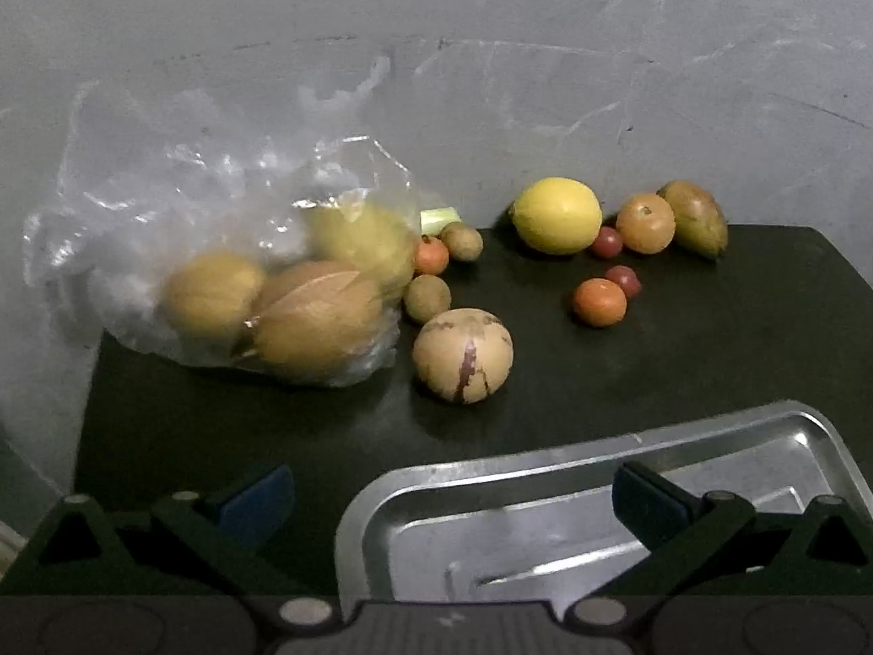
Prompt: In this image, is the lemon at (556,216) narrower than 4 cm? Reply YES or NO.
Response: NO

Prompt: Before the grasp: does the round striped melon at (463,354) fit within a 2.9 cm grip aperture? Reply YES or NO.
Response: NO

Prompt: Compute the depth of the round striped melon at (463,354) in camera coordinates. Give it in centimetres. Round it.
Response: 22 cm

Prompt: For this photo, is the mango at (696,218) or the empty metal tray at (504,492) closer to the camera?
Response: the empty metal tray

